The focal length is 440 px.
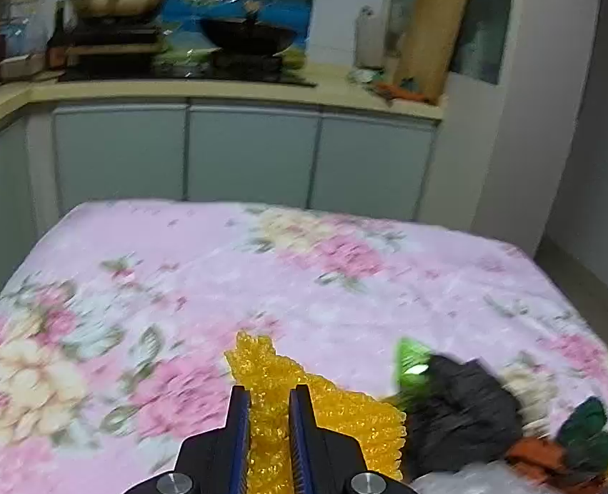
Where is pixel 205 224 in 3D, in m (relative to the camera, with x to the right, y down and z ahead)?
(-0.115, -0.027, 0.510)

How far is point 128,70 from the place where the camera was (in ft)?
3.805

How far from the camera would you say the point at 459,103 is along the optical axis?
3.934ft

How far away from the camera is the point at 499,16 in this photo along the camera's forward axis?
39.00 inches

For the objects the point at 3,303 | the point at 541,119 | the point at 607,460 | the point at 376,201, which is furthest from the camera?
the point at 376,201

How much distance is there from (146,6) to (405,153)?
0.900m

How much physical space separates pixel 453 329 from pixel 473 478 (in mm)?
234

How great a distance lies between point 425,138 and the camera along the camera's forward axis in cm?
131.6

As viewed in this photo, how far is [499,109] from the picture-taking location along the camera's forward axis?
103.9 centimetres

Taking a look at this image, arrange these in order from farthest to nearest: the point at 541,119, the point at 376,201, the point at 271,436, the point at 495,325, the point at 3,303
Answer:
1. the point at 376,201
2. the point at 541,119
3. the point at 495,325
4. the point at 3,303
5. the point at 271,436

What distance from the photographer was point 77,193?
1.107m

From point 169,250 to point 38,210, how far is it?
2.925ft

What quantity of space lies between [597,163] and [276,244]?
2.365m

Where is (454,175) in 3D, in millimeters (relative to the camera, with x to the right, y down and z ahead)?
(447, -216, 1247)

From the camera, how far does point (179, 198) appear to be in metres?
1.201

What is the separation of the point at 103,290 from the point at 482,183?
1.032 meters

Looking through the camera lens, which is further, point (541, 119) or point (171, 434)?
point (541, 119)

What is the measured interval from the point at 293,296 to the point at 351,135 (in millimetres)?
918

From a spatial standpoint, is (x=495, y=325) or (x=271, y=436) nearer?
(x=271, y=436)

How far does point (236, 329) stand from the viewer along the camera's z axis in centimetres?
36.9

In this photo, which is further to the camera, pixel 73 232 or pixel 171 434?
pixel 73 232

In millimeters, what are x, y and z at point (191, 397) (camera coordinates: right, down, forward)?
(-79, 107, 294)

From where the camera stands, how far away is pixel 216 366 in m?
0.325
